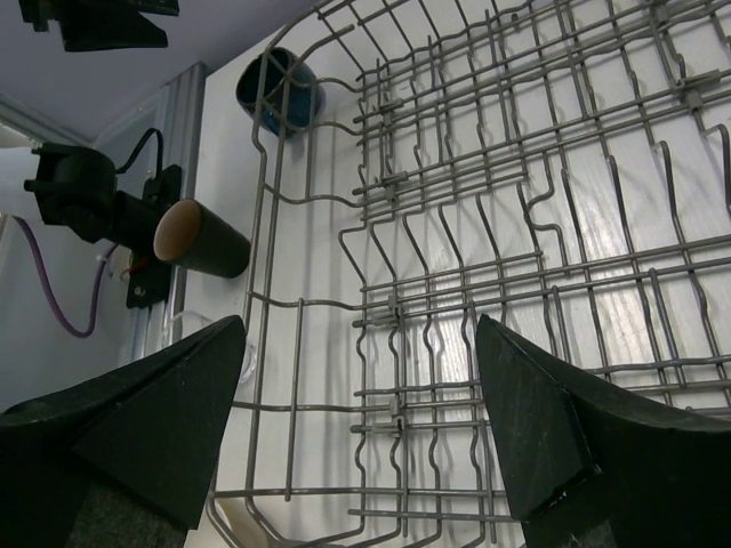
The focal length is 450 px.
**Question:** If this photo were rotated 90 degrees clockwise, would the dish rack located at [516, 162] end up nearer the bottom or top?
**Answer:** bottom

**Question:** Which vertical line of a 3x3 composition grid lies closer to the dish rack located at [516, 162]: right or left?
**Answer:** right

